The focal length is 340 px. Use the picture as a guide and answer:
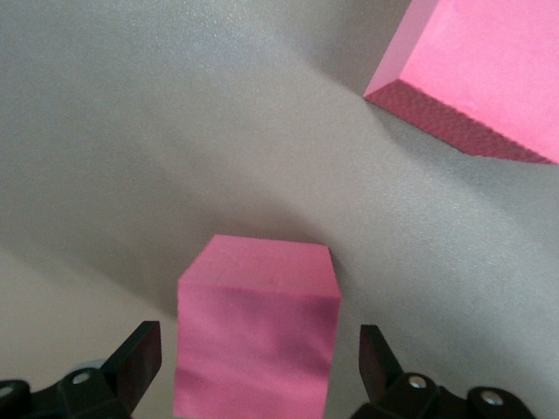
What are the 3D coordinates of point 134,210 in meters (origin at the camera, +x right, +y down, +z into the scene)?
(-0.077, -0.001, 0.176)

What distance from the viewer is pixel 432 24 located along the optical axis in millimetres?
99

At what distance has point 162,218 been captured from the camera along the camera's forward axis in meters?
0.177

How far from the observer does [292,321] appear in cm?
12.2

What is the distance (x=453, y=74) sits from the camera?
0.102 metres

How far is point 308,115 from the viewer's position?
0.163 m

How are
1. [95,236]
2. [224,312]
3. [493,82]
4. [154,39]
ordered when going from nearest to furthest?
[493,82] → [224,312] → [154,39] → [95,236]

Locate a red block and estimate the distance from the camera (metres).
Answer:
(254, 305), 0.122 metres

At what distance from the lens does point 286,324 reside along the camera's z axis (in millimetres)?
123

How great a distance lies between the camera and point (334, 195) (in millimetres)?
171

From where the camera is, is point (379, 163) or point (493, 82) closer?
point (493, 82)

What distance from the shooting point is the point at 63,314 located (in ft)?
0.628

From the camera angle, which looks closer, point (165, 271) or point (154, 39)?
point (154, 39)

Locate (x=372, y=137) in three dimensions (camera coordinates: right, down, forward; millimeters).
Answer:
(44, -37, 164)

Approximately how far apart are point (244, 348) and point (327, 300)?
3.6 cm

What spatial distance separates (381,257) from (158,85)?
0.141 meters

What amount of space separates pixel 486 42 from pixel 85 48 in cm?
16.7

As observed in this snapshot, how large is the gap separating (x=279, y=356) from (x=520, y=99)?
0.384 feet
